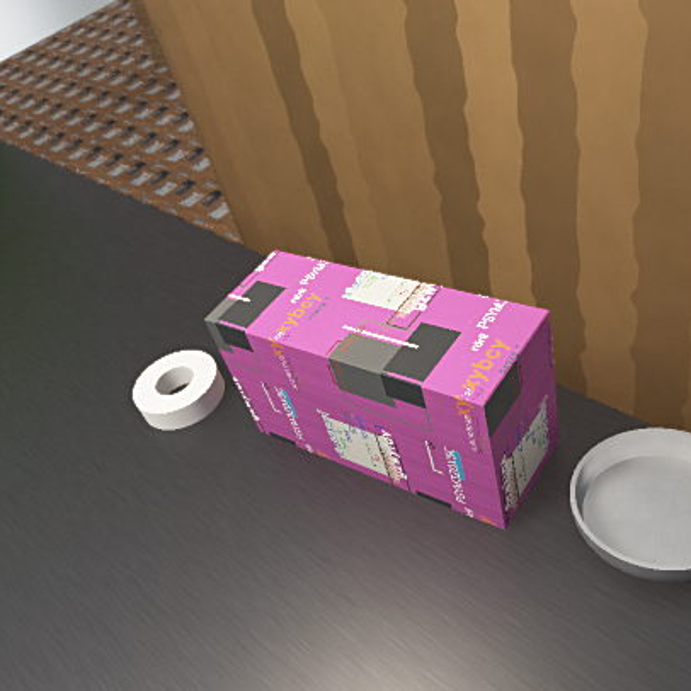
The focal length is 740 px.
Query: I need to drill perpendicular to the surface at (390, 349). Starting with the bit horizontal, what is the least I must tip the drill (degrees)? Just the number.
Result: 90
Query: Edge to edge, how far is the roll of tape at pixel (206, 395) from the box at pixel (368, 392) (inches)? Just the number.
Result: 2.1
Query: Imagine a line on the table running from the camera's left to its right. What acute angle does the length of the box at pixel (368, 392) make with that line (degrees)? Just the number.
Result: 36
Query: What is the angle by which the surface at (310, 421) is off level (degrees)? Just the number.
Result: 90
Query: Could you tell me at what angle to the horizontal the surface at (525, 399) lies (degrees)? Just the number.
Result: 90
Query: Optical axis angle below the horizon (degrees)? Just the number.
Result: 40
